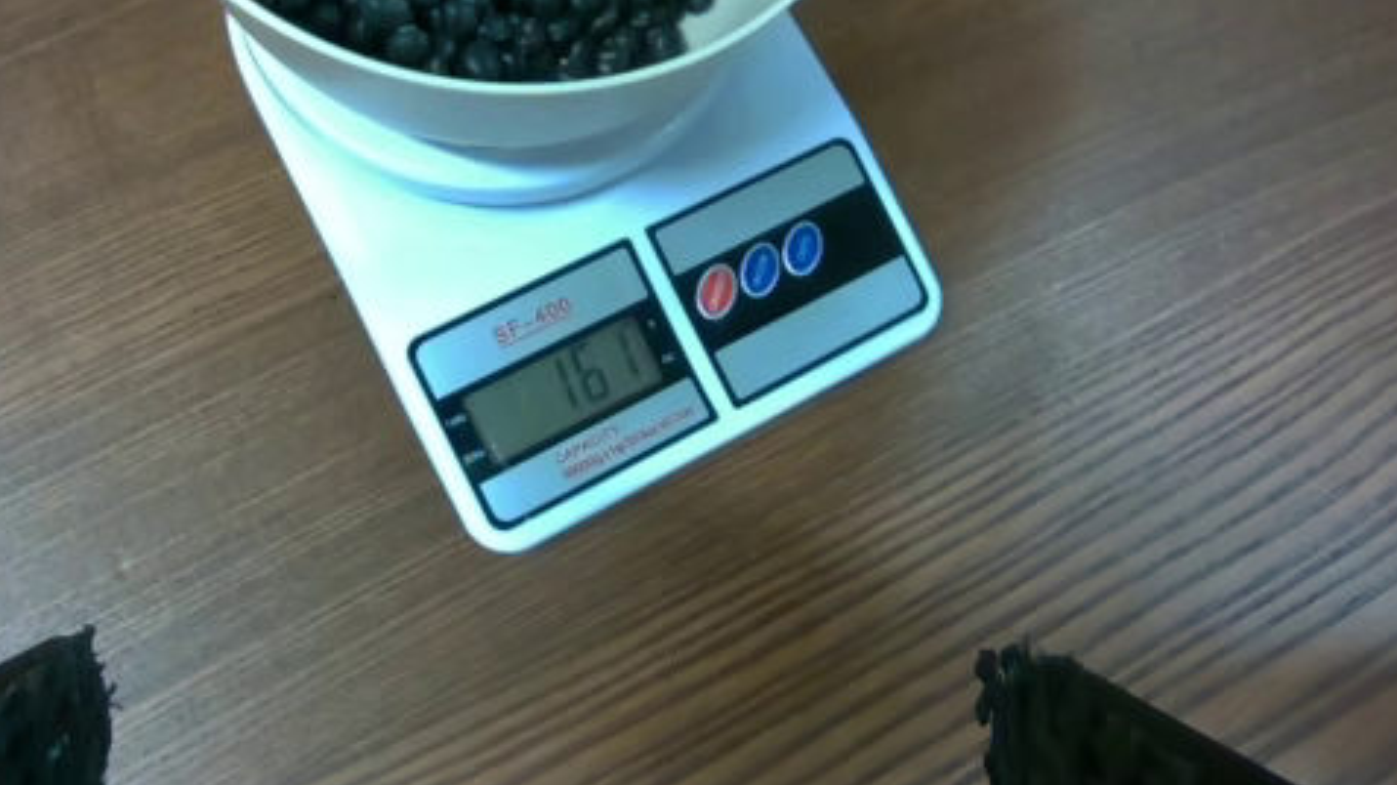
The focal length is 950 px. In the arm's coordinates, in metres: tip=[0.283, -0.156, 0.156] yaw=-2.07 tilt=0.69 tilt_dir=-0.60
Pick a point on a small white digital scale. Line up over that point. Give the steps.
Small white digital scale: pixel (604, 326)
Spot straight below the gripper: (515, 627)
Error right in the image ≈ 0.021 m
Error up in the image ≈ 0.080 m
Image right, in the arm's axes = (cos(yaw), sin(yaw)) = (cos(-2.07), sin(-2.07)) = (-0.479, -0.878)
Image up, in the arm's axes = (-sin(yaw), cos(yaw)) = (0.878, -0.479)
Move = error right * image right + error up * image up = 0.021 * (-0.479, -0.878) + 0.080 * (0.878, -0.479) = (0.060, -0.057) m
New position = tip + move = (0.283, -0.156) + (0.060, -0.057) = (0.343, -0.213) m
Distance to move = sqrt(0.060^2 + (-0.057)^2) = 0.083 m
Lined up before moving (within 0.02 m)? 0.083 >= 0.02, so no
